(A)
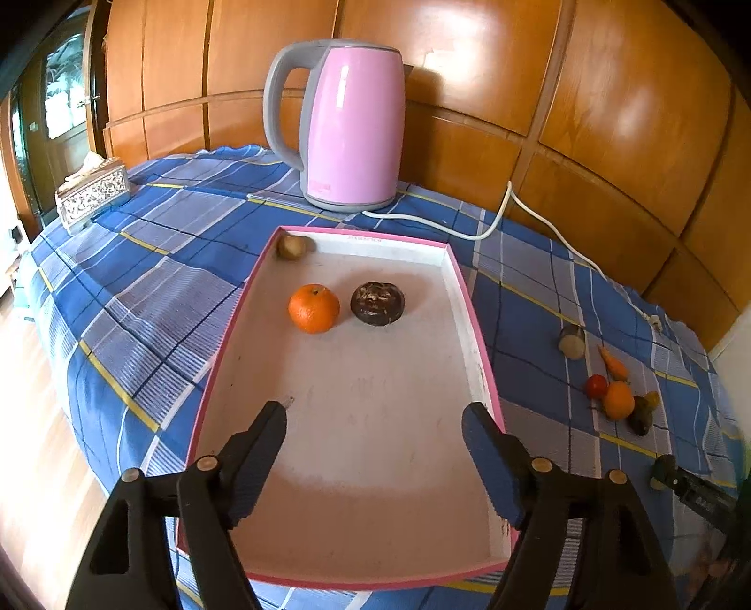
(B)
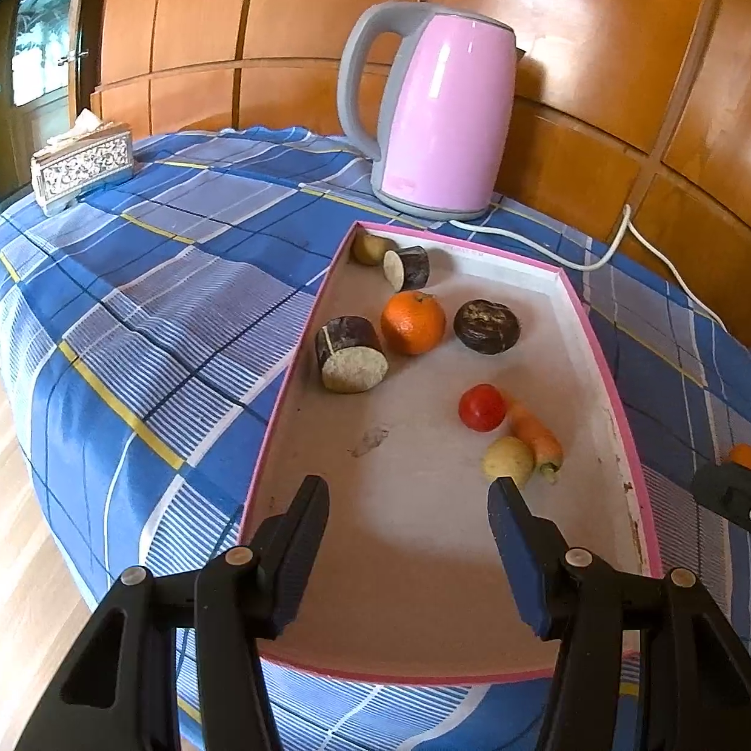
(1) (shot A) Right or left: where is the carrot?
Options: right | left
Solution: right
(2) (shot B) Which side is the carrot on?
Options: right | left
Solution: right
